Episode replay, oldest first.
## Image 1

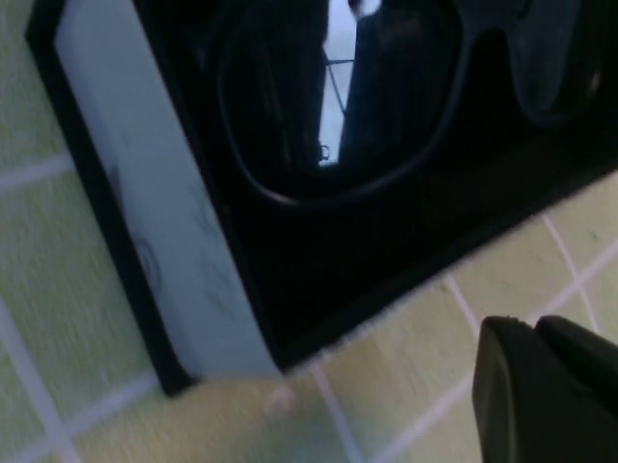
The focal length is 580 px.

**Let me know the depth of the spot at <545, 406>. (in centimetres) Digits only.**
7.6

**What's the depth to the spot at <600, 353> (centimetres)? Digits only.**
9.3

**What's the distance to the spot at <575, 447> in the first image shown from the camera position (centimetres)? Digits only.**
6.5

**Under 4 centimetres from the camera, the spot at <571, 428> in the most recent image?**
No.

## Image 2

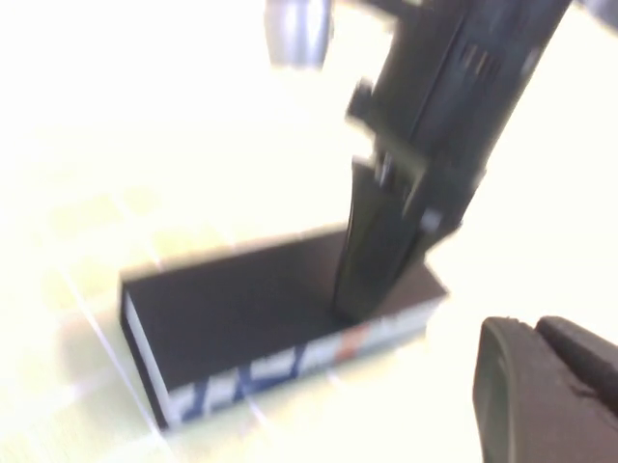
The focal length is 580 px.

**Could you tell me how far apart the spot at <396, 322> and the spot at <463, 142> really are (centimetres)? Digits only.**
12.7

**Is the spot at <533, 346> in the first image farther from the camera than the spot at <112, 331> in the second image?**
No.

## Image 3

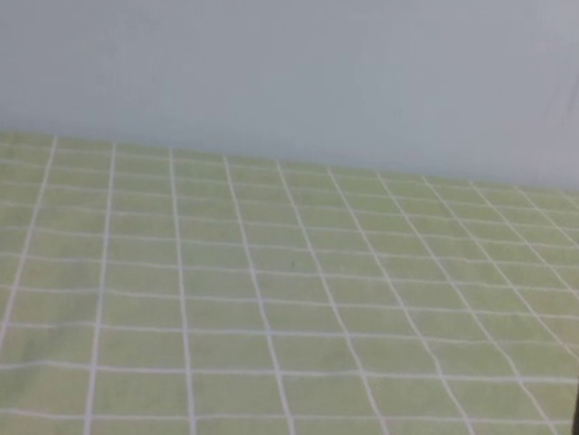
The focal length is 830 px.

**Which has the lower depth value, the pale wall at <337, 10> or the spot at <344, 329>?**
spot at <344, 329>

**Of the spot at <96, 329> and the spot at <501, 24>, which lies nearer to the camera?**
spot at <96, 329>

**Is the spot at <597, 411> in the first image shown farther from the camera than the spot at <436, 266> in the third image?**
No.

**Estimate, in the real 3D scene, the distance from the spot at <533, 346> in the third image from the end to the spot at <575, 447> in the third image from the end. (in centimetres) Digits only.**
3.1

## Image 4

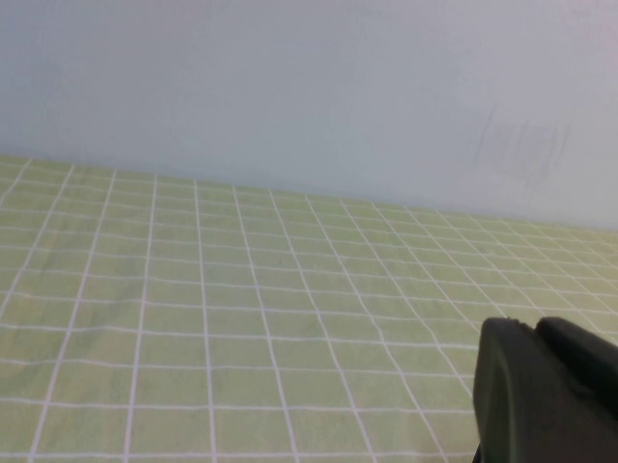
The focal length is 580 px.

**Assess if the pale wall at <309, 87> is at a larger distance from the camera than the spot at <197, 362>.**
Yes.

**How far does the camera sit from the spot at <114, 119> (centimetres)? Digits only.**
75.1

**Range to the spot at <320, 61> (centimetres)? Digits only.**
75.9

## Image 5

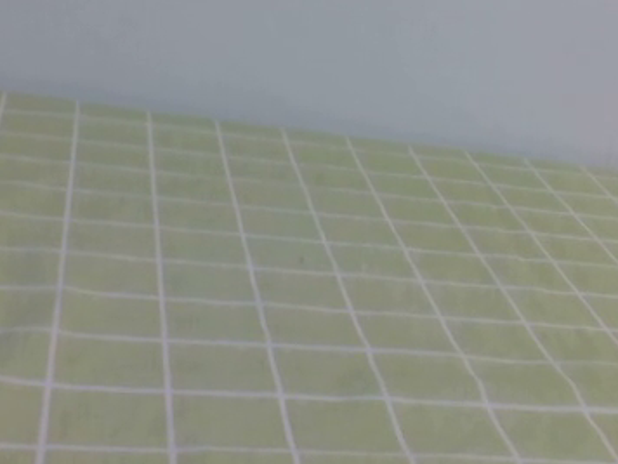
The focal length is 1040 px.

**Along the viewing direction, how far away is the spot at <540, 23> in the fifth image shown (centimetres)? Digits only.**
82.3

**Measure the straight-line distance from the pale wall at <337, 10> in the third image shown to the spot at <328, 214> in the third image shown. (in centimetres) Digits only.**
19.3

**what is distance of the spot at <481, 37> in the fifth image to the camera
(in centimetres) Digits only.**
82.2

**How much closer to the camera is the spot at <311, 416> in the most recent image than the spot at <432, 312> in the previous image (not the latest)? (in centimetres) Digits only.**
10.8

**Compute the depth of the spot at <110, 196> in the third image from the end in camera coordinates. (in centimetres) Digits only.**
69.4

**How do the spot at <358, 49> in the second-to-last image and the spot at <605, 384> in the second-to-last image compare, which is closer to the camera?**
spot at <605, 384> in the second-to-last image

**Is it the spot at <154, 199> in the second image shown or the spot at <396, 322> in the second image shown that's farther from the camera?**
spot at <154, 199> in the second image shown

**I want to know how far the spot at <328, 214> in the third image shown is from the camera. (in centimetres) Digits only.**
73.6

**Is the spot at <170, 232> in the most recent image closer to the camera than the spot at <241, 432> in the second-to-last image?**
No.

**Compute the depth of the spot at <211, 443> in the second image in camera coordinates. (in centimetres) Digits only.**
26.7

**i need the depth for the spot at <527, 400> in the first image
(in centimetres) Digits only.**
7.8

